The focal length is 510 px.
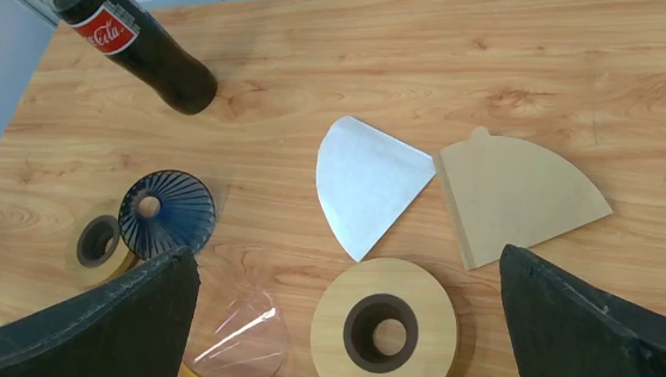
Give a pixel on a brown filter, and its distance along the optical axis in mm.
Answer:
(517, 195), 408 mm

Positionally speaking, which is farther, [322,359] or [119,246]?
[119,246]

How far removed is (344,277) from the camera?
428mm

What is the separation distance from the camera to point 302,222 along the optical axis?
498mm

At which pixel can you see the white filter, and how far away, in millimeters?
(368, 185), 469 millimeters

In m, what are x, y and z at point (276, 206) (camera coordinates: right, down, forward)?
(-0.057, 0.019, 0.519)

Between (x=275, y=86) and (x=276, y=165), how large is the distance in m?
0.104

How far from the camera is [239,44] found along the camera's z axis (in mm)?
643

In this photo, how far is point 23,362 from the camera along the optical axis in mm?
72

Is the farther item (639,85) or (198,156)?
(198,156)

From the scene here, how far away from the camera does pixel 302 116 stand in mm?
553

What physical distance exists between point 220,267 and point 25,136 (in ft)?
1.461

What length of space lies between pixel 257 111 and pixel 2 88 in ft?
1.676

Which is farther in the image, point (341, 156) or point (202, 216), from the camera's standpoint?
point (202, 216)

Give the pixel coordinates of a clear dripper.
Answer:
[240, 339]

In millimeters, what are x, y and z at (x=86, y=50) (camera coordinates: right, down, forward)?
(-373, -209, 787)

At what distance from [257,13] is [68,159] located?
32.0 centimetres

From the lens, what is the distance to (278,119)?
1.855 feet

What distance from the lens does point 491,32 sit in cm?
49.4

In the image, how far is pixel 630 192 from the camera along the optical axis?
1.254 ft
